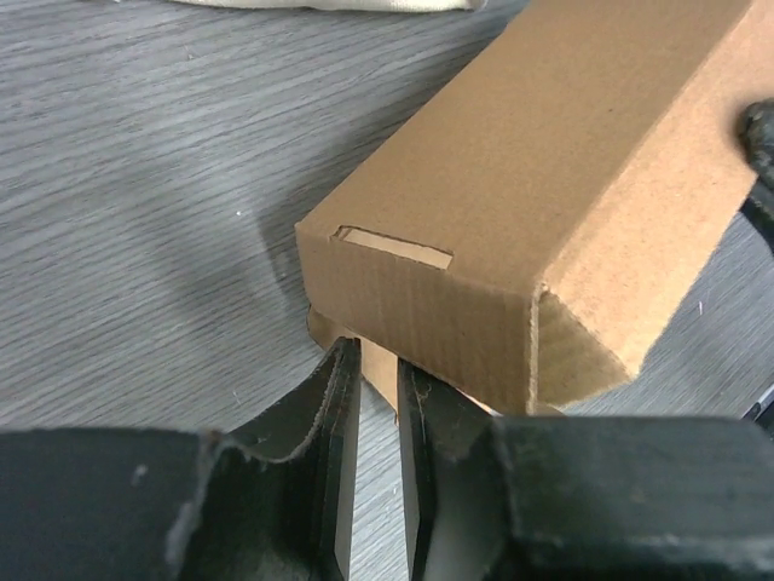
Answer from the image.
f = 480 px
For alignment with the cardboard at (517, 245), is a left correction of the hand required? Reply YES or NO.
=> NO
